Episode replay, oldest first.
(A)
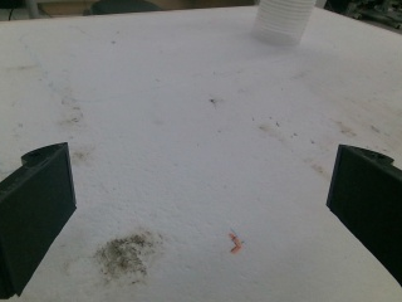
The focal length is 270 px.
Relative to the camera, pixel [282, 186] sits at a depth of 0.175 m.
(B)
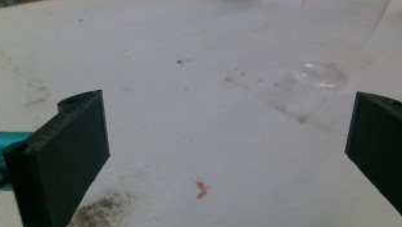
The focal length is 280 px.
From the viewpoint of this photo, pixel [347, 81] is 0.240 m away.
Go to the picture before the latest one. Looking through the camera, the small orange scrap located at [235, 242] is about 0.138 m away.
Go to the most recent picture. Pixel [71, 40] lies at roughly 0.285 m from the camera.
